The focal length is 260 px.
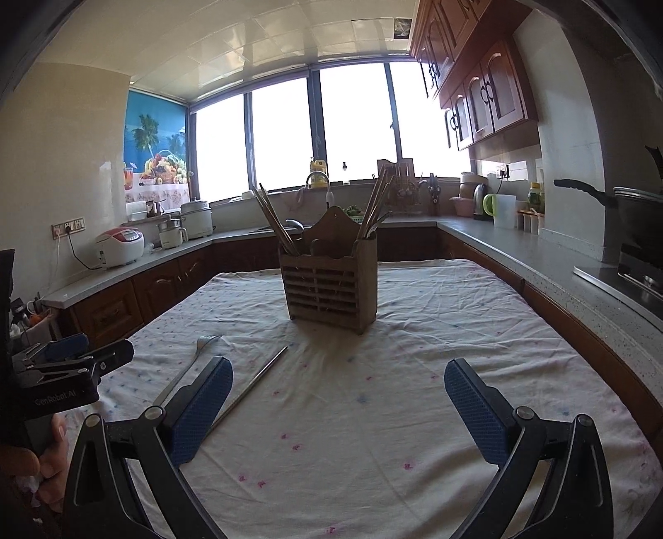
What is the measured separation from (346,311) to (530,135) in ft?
3.861

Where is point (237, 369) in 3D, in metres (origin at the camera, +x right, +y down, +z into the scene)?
(-0.130, 0.111, 0.305)

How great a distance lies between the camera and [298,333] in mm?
386

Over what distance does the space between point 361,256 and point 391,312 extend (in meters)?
0.131

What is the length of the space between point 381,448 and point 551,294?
39.5 cm

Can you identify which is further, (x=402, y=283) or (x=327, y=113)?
(x=327, y=113)

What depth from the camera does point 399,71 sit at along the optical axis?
1.595 metres

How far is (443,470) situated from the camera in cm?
14.6

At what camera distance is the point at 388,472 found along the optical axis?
0.512 feet

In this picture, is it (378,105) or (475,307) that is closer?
(475,307)

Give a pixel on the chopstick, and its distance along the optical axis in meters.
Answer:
(252,384), 0.272 meters

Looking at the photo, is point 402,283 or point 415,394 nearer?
point 415,394

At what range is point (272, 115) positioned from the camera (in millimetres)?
1904

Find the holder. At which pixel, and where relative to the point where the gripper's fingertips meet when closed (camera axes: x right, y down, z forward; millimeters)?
(327, 285), offset (-16, -35, 248)

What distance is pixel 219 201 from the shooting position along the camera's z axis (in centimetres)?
215.1

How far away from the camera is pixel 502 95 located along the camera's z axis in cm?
68.7

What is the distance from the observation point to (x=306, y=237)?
443 mm

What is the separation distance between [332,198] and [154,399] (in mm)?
1719

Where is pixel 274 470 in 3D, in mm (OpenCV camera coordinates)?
(-51, 152, 164)
